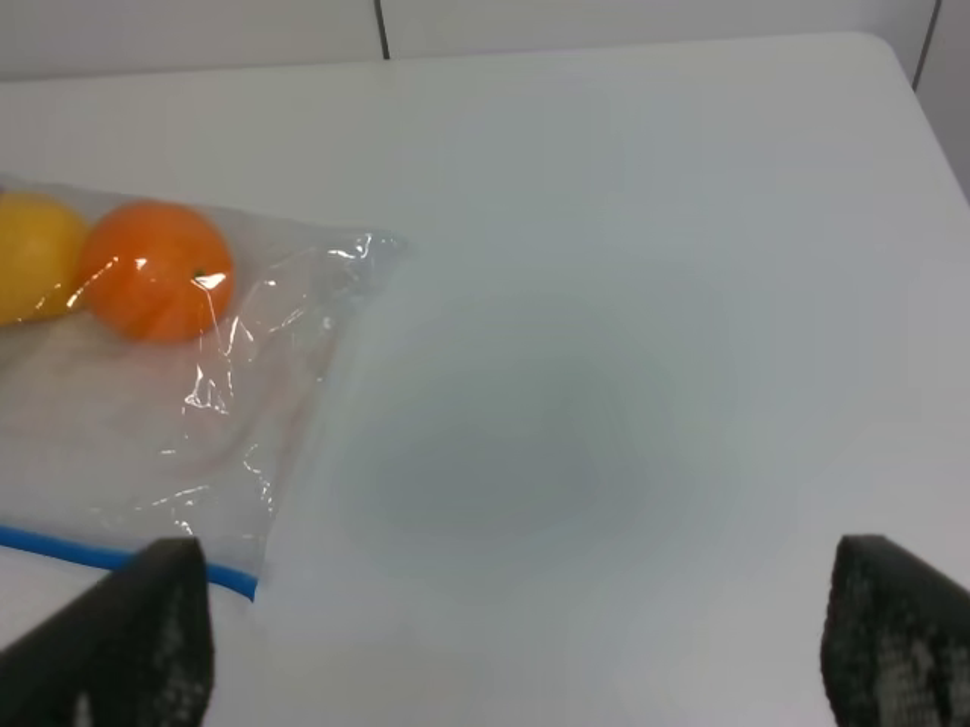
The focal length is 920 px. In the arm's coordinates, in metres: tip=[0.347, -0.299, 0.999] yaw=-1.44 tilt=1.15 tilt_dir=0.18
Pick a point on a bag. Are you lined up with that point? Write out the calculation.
Bag: at (138, 439)
Where the gripper would land if it went straight down: below the picture
Error right in the picture ≈ -0.185 m
Error up in the picture ≈ 0.224 m
Picture right, in the arm's axes = (cos(yaw), sin(yaw)) = (cos(-1.44), sin(-1.44)) = (0.130, -0.991)
Picture up, in the arm's axes = (-sin(yaw), cos(yaw)) = (0.991, 0.130)
Move = error right × picture right + error up × picture up = -0.185 × (0.130, -0.991) + 0.224 × (0.991, 0.130) = (0.198, 0.212) m
New position = tip + move = (0.347, -0.299) + (0.198, 0.212) = (0.545, -0.087) m
Length of the move = √(0.198² + 0.212²) = 0.290 m
Lined up (within 0.02 m)? 0.290 ≥ 0.02, so no
